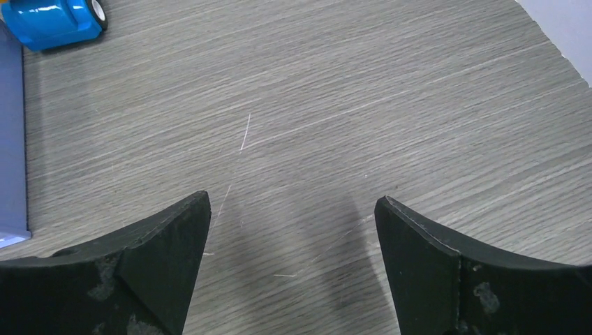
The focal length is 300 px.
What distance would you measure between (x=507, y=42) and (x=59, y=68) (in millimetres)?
342

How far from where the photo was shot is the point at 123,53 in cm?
23.0

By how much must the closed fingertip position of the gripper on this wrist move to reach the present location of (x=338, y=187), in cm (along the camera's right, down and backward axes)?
(2.9, -0.5, -4.0)

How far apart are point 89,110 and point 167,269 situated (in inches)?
6.63

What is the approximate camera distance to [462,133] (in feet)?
0.661

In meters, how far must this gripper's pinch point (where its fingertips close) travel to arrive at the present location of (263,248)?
0.044

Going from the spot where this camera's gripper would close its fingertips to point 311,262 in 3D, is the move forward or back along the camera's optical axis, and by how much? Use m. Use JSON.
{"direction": "forward", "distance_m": 0.023}

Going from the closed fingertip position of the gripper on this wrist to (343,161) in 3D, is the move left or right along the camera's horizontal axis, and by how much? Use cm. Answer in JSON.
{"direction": "right", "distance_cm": 3.2}

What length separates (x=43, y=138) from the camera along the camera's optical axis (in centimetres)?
20.5

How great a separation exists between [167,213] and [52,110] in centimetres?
17.0

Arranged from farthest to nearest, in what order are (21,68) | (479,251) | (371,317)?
1. (21,68)
2. (371,317)
3. (479,251)

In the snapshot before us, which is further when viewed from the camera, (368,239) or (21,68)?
(21,68)

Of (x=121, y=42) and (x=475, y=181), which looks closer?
(x=475, y=181)

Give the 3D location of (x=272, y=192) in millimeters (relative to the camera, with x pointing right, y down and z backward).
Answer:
(-16, 15, -189)

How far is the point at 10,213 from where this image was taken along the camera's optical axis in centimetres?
17.2

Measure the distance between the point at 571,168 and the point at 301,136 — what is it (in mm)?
174

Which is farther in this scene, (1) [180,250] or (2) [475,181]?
(2) [475,181]

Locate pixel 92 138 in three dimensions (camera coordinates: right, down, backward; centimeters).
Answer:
(-14.0, -2.0, -20.4)

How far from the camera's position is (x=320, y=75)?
221 millimetres

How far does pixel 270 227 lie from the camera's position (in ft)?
0.593

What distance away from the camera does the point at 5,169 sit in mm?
178

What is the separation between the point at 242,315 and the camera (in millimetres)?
164

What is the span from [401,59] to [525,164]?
109mm

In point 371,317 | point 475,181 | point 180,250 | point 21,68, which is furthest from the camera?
point 21,68

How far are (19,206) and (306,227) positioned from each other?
173 millimetres

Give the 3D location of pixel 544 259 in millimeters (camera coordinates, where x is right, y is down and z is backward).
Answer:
(142, 52, -171)

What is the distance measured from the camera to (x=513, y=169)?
0.628 ft
